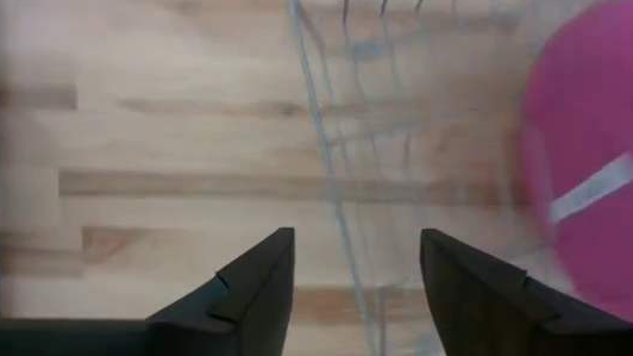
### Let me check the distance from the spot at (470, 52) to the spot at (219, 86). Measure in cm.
roughly 19.6cm

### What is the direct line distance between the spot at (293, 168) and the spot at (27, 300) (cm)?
23.7cm or so.

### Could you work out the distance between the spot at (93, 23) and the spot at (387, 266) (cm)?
roughly 29.4cm

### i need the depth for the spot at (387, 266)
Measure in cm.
The camera is 31.2cm from the spot at (387, 266).

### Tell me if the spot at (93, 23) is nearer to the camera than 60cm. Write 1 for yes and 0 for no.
1

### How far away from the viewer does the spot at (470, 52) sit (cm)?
29.7cm or so.

